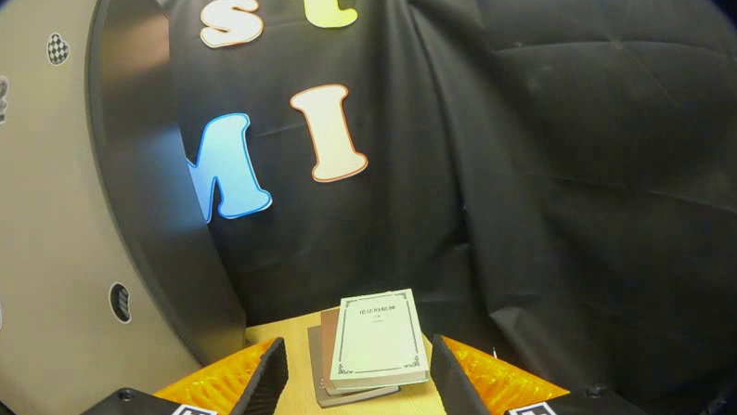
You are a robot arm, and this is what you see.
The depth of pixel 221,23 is sixty-five centimetres.
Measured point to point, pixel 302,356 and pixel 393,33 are one hundred ten centimetres apart.
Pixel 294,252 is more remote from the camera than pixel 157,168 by forty-four centimetres.
